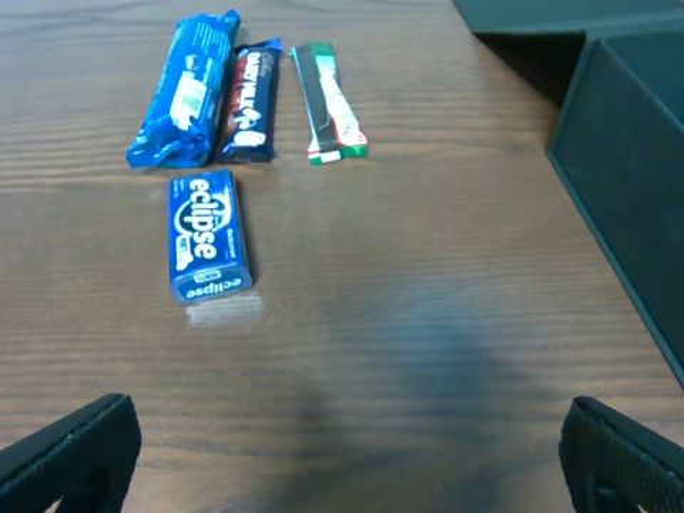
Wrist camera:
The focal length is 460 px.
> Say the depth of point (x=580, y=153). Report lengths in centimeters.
26.4 cm
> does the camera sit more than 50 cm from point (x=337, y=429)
no
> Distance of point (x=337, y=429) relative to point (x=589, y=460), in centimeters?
13.5 cm
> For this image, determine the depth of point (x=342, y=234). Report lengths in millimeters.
272 mm
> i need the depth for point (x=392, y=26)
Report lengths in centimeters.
41.6 cm
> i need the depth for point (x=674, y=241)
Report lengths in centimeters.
19.8 cm
